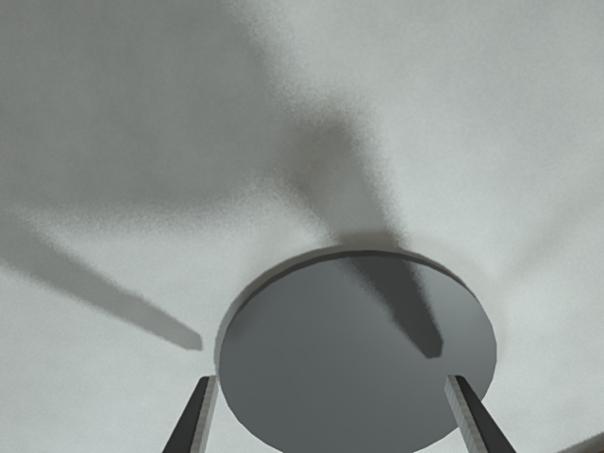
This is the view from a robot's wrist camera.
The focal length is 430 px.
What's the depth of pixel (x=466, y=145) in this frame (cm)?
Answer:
About 12.3 cm.
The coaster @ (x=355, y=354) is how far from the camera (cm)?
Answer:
About 15.2 cm.
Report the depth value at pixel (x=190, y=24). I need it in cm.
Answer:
About 10.8 cm.
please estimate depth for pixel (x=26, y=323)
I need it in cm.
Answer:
About 14.8 cm.
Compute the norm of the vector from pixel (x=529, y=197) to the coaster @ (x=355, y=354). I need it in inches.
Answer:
About 3.0 in.
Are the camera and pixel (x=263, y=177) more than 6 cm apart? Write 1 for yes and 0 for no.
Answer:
1
